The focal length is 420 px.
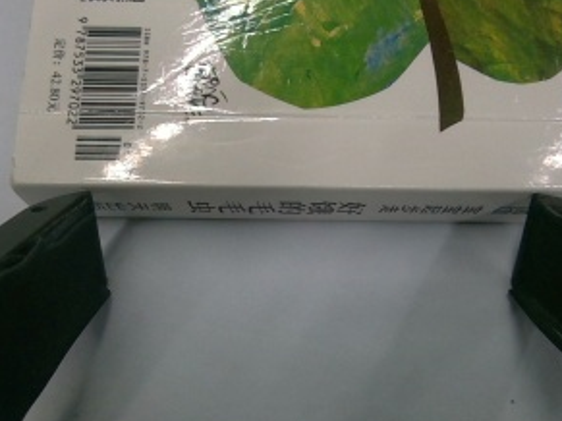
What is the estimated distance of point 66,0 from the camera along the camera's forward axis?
88 millimetres

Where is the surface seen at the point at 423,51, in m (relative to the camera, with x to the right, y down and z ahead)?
(0.029, -0.033, 0.086)

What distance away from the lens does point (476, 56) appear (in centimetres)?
8.6

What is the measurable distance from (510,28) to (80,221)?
0.09m

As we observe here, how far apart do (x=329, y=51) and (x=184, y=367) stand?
0.240 ft

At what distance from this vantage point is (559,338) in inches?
2.93

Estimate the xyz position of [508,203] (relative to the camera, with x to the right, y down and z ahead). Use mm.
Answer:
(46, -1, 84)

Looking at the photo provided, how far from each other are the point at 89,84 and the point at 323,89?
0.05 meters

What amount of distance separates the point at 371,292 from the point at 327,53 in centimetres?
5.3

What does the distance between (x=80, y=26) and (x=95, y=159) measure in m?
0.03

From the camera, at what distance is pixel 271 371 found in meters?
0.09

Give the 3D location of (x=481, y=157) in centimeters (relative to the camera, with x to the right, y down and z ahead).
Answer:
(3.9, -1.0, 8.1)

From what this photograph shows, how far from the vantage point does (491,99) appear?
84 millimetres

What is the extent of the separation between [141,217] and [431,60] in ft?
0.24

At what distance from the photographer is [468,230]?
0.336 feet

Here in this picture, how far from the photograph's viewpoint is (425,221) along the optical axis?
0.335 ft

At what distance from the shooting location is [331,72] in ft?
0.28

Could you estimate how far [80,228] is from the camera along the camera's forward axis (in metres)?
0.07
